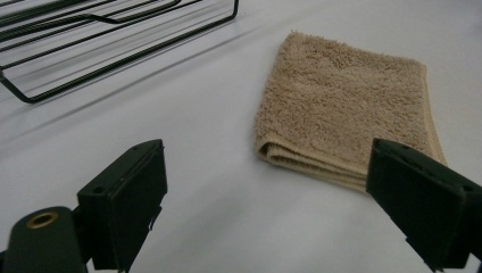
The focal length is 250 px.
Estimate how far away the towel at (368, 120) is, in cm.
18.0
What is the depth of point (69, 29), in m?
0.23
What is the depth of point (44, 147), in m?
0.16
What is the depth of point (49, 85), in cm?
19.1
